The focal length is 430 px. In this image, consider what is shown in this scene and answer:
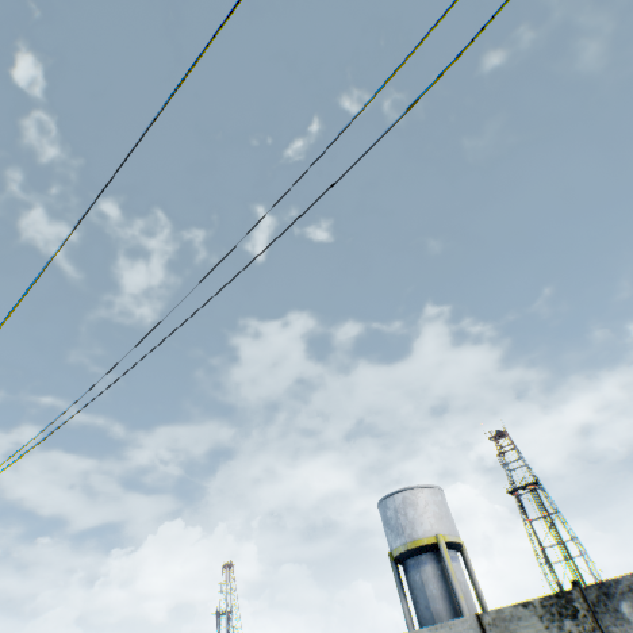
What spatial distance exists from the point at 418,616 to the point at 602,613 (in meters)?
21.8

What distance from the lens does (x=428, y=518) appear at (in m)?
24.0

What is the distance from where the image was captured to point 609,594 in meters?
4.62

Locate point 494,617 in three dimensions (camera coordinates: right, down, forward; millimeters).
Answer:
(2142, 3714, 5115)

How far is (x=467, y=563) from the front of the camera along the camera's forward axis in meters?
24.0

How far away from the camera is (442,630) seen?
5363 mm

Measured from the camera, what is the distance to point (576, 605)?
186 inches

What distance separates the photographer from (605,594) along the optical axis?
15.2ft

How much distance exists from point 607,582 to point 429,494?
22088 mm

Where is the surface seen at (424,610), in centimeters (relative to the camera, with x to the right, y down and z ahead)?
(553, 1558, 2173)

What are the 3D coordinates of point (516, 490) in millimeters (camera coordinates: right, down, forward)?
(30046, 27231, 65931)

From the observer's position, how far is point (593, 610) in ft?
15.2

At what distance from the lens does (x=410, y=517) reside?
24156 millimetres

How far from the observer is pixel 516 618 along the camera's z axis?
4983mm
